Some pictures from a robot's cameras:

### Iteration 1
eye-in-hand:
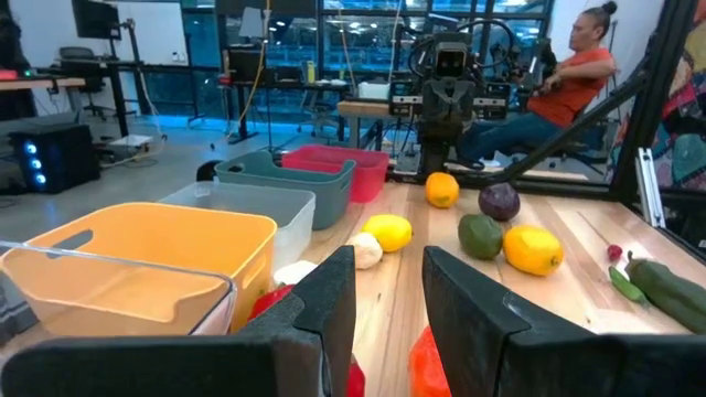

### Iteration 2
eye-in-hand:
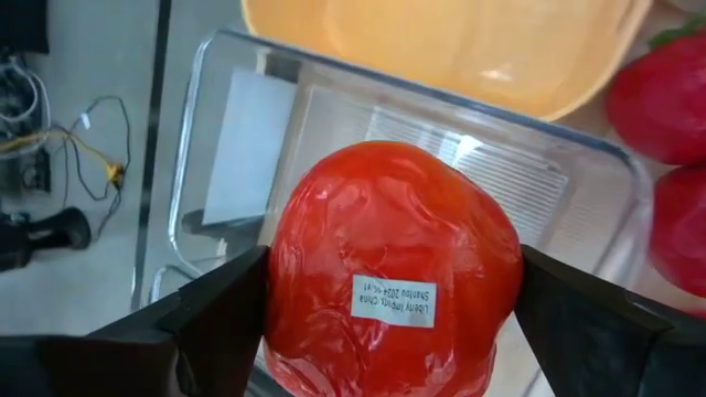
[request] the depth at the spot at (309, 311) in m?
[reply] 0.085 m.
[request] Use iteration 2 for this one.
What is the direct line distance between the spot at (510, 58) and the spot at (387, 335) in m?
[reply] 0.212 m.
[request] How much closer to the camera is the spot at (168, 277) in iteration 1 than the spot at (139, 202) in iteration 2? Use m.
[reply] 1.347 m.
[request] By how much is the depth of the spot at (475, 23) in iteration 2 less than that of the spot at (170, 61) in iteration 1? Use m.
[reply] 4.356 m.
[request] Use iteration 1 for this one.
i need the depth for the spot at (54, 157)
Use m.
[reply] 2.865 m.
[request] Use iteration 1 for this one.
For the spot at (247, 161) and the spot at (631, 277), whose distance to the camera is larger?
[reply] The spot at (247, 161).
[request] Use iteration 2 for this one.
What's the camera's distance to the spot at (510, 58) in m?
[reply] 0.228 m.
